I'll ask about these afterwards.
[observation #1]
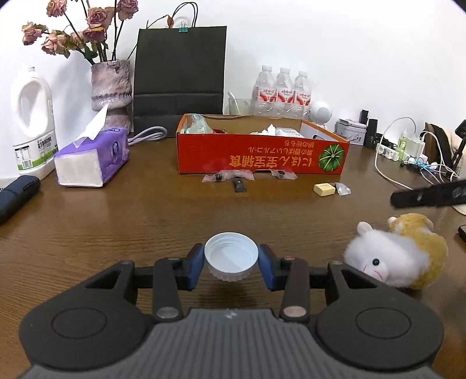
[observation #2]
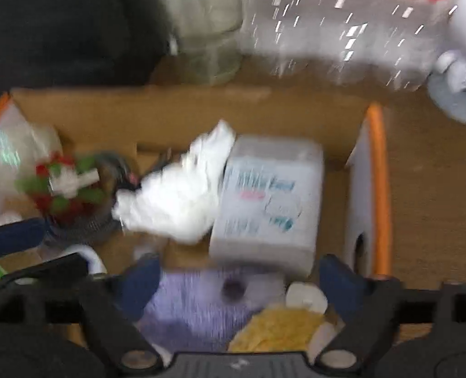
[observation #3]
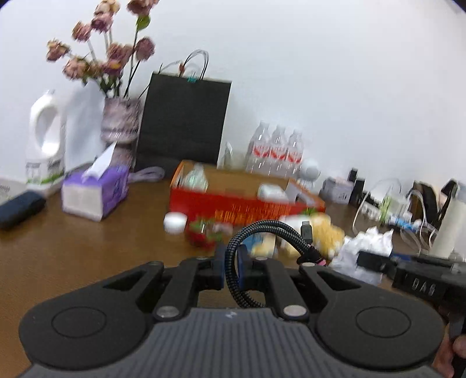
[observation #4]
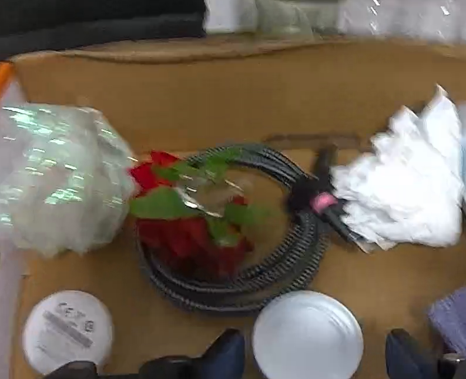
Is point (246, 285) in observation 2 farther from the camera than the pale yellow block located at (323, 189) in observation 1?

No

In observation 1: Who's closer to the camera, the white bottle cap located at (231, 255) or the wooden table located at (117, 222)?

The white bottle cap

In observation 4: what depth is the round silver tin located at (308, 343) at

Approx. 15.1 centimetres

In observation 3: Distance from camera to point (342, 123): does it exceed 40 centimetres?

Yes

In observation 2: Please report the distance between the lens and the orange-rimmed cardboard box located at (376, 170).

Approx. 17.1 centimetres

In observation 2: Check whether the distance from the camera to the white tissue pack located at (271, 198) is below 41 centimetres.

Yes

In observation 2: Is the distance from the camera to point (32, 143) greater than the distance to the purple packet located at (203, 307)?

Yes

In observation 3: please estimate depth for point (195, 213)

Approx. 39.7 centimetres

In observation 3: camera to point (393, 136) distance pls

Approx. 78.3 centimetres

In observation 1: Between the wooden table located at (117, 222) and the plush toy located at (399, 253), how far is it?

Approx. 29.5 centimetres

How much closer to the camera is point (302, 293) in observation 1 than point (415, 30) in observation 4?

25.5 centimetres

